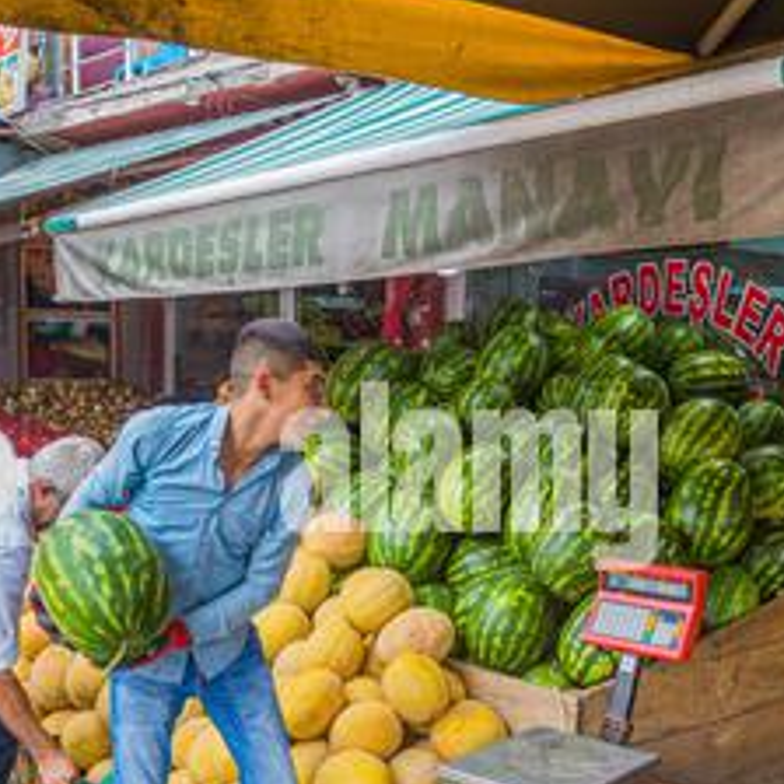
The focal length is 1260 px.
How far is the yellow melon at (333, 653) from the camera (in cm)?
452.0
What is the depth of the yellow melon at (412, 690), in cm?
433.6
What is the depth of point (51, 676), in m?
4.941
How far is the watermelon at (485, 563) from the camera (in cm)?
477.3
